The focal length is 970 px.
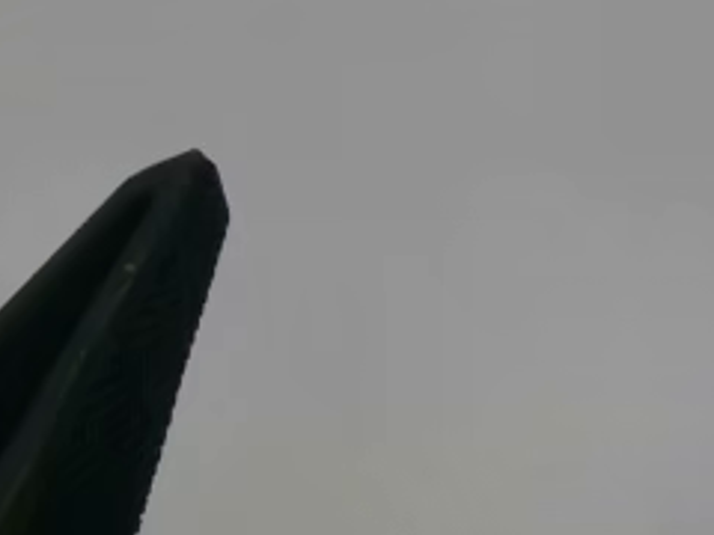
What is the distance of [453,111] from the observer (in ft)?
1.147

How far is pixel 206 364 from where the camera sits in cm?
27.5

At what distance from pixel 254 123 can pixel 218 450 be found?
0.436ft

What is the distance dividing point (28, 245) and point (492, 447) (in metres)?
0.153

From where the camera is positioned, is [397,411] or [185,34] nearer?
[397,411]

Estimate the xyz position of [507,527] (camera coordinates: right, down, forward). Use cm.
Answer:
(3.7, 6.4, 23.7)

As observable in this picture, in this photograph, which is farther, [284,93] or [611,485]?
[284,93]

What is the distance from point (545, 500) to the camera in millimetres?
241

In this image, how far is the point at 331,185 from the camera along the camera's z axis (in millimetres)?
324

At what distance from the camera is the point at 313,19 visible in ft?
1.287

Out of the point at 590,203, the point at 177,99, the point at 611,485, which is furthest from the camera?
the point at 177,99

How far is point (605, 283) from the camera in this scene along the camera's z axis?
0.950 feet

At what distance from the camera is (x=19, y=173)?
1.086 feet

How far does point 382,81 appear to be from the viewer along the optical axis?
14.30 inches

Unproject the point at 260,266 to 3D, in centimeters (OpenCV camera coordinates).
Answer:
(-2.8, -0.1, 30.0)

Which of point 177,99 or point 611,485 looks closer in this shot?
point 611,485

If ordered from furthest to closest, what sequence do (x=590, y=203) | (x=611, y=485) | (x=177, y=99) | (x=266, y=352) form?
(x=177, y=99), (x=590, y=203), (x=266, y=352), (x=611, y=485)

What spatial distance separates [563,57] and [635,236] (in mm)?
101

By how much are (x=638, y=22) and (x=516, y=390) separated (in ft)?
0.654

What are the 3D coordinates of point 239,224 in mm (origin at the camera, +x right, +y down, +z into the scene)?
(-35, -14, 312)

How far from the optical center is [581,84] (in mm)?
360

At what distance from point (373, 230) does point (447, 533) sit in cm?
10.7

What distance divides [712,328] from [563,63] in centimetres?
13.8
